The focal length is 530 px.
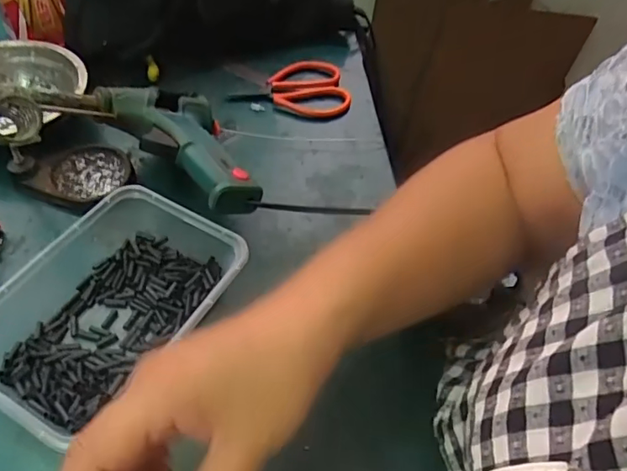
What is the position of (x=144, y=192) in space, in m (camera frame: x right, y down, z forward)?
(-0.120, -0.031, 0.368)

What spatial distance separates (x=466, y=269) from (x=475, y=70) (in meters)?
0.628

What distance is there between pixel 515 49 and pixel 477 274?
2.060 feet

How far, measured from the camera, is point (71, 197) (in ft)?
1.320

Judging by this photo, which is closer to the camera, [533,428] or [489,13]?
[533,428]

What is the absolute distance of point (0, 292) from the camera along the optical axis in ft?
1.009

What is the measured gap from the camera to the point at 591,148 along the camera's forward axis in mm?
258

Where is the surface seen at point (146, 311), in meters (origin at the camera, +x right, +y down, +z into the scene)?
(-0.112, 0.051, 0.346)

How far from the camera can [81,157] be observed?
429 mm

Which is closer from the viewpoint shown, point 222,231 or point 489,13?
point 222,231

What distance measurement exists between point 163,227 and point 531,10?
66.3cm

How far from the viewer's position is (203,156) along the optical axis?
0.382 meters

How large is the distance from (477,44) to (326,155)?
0.475m

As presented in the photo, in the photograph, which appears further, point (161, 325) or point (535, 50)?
point (535, 50)

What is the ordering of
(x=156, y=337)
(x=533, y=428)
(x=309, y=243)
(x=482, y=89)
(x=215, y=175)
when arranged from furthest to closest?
(x=482, y=89) → (x=309, y=243) → (x=215, y=175) → (x=156, y=337) → (x=533, y=428)

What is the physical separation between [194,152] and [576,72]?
0.733 metres

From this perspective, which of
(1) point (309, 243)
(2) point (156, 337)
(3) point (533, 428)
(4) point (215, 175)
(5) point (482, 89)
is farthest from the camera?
(5) point (482, 89)

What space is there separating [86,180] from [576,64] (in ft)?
2.564

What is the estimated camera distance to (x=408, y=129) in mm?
929

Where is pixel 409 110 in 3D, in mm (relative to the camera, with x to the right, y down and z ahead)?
(159, -209, 906)

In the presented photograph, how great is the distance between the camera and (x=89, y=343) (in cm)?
33.0

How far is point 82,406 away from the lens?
29.1 centimetres

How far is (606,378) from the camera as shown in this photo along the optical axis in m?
0.192
